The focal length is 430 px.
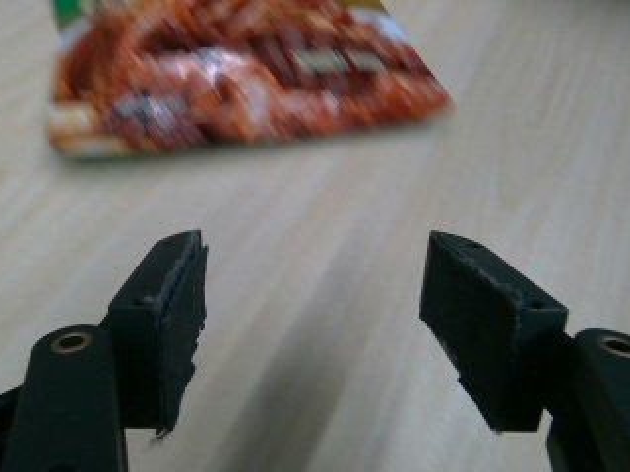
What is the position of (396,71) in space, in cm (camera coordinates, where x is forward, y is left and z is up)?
(18.7, -3.5, 7.1)

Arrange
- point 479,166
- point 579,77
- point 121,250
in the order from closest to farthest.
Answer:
point 121,250 < point 479,166 < point 579,77

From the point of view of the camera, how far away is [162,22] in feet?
0.556

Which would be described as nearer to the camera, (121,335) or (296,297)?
(121,335)

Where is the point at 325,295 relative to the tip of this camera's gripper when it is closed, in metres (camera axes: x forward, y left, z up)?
(0.032, -0.004, -0.013)

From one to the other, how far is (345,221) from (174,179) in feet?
0.217

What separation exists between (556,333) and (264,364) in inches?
3.34

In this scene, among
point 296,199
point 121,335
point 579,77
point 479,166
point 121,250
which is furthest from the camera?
point 579,77

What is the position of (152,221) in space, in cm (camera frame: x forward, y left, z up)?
(14.8, 5.8, 0.5)

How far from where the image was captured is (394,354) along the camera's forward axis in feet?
0.461

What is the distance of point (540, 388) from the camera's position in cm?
7.3

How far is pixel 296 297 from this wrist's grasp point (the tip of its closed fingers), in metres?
0.033

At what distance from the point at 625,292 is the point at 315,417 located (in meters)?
0.126

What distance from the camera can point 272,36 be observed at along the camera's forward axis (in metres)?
0.179

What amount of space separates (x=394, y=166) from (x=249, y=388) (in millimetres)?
104

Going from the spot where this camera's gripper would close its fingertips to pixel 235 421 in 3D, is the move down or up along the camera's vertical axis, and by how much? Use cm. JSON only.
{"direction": "down", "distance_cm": 4.7}

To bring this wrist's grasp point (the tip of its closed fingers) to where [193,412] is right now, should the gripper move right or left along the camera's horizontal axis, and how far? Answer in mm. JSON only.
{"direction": "left", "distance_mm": 35}

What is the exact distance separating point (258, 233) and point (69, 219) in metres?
0.066

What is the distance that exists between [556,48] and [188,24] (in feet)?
0.628

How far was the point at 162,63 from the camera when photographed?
0.525 feet

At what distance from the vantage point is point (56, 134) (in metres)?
0.145

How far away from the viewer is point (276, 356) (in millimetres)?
133

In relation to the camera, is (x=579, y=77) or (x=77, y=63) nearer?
(x=77, y=63)

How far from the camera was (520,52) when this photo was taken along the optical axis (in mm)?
231

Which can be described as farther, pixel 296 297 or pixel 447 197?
pixel 447 197

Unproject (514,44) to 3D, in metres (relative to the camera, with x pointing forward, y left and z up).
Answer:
(0.233, -0.104, 0.101)

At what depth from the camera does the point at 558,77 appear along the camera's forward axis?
0.739ft
